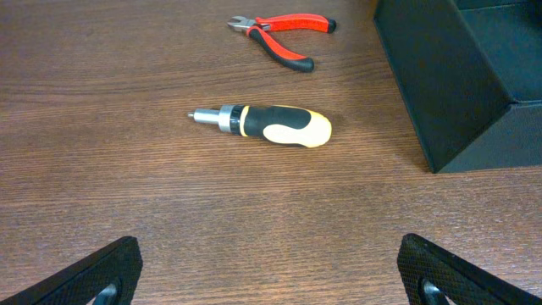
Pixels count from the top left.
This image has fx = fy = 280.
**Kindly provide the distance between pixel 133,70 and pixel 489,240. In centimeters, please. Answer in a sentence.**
A straight line from pixel 133,70 to pixel 489,240 would be 32.9 cm long.

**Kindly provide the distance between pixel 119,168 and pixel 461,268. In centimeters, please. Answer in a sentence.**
A straight line from pixel 119,168 to pixel 461,268 would be 23.1 cm long.

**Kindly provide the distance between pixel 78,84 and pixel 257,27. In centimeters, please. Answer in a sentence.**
A straight line from pixel 78,84 to pixel 257,27 would be 18.7 cm long.

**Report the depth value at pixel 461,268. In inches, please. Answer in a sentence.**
In camera coordinates, pixel 461,268 has a depth of 2.6 in.

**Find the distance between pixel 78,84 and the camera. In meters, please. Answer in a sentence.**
Pixel 78,84 is at a depth of 0.269 m.

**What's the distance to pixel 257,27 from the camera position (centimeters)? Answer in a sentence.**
From the lens, pixel 257,27 is about 27.6 cm away.

